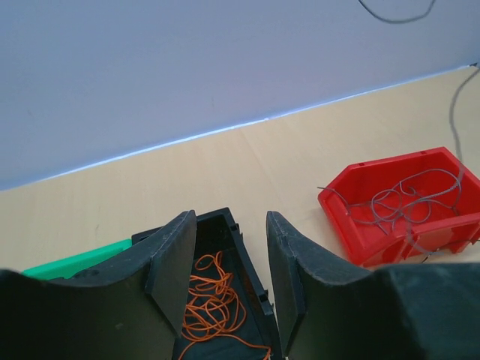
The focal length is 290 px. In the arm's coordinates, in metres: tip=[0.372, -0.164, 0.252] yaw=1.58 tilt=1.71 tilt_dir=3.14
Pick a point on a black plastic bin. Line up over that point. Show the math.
Black plastic bin: pixel (219, 234)
Spot straight below the gripper: below the image
Gap right in the image ≈ -0.040 m
Gap up in the image ≈ 0.133 m
Image right, in the arm's axes = (cos(yaw), sin(yaw)) = (cos(1.58), sin(1.58)) = (-0.009, 1.000)
Image up, in the arm's axes = (-sin(yaw), cos(yaw)) = (-1.000, -0.009)
Move = gap right × image right + gap up × image up = -0.040 × (-0.009, 1.000) + 0.133 × (-1.000, -0.009) = (-0.133, -0.041) m
New position = tip + move = (0.372, -0.164) + (-0.133, -0.041) = (0.239, -0.205) m
Distance to move = √((-0.133)² + (-0.041)²) = 0.139 m
Lined up before moving (within 0.02 m)? 0.139 ≥ 0.02, so no
